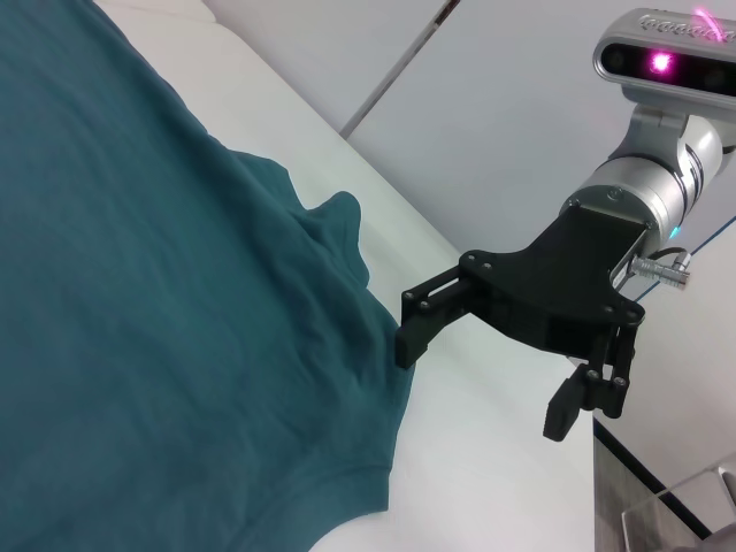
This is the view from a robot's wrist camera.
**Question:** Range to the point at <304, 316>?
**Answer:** 435 millimetres

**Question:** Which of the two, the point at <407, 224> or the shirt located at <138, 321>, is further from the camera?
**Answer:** the point at <407, 224>

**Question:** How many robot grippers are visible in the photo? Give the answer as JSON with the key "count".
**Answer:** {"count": 1}

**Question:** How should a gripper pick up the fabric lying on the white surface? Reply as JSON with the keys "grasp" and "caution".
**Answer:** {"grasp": "pinch a raised fold or a loose edge between the fingers", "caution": "lift slowly so the fabric does not slip or snag"}

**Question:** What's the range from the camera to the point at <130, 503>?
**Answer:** 265 millimetres

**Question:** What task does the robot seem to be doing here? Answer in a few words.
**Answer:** Handling or folding fabric

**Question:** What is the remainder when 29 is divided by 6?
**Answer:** The remainder is 5.

